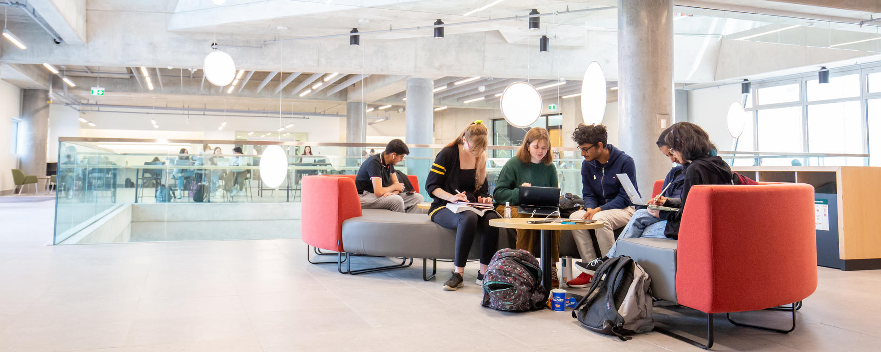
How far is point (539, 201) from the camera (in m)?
3.494
